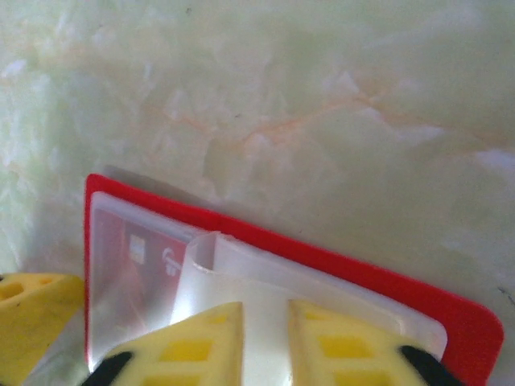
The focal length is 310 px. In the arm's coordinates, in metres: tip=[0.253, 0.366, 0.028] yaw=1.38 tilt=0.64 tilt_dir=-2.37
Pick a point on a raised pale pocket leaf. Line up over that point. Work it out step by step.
Raised pale pocket leaf: pixel (241, 273)
Where the gripper would land: (275, 308)
Error right in the picture ≈ -0.013 m
Error up in the picture ≈ 0.010 m
Picture right, in the arm's axes = (cos(yaw), sin(yaw)) = (cos(1.38), sin(1.38)) = (0.190, 0.982)
Picture up, in the arm's axes = (-sin(yaw), cos(yaw)) = (-0.982, 0.190)
Move = error right × picture right + error up × picture up = -0.013 × (0.190, 0.982) + 0.010 × (-0.982, 0.190) = (-0.012, -0.011) m
New position = tip + move = (0.253, 0.366) + (-0.012, -0.011) = (0.241, 0.355) m
Distance to move = √((-0.012)² + (-0.011)²) = 0.016 m
Lined up before the move (within 0.02 m)? 0.016 < 0.02, so yes
